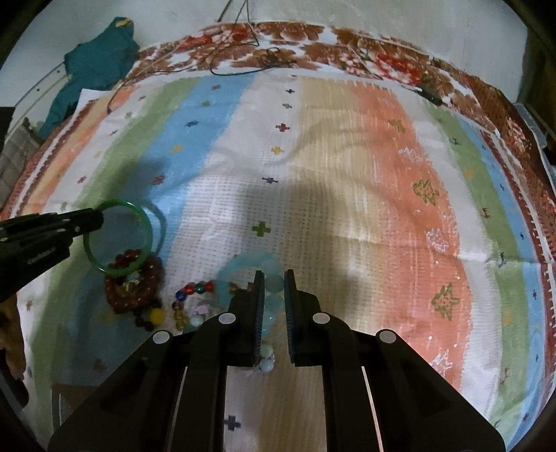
Estimate how far the surface at 346,296 lies from the surface at 121,306 in the physical scene. (in centimetres) A rough figure will do. 20
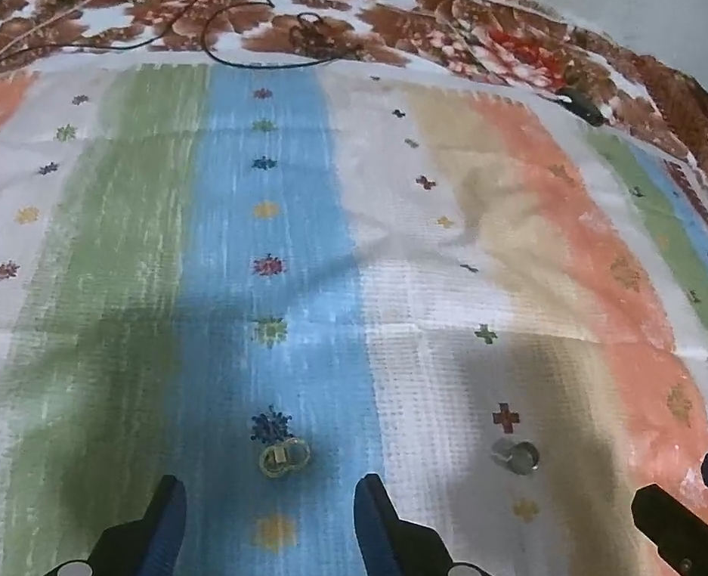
Estimate how far the surface at 233,187 lies from the surface at 229,443 in the physical scene. (in centimetres) A rough figure will do. 21
